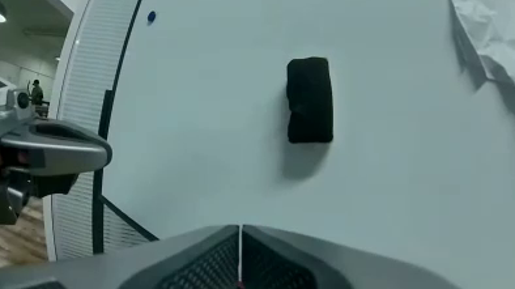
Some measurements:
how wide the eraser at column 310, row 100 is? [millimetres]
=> 54
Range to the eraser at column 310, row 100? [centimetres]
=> 22.5
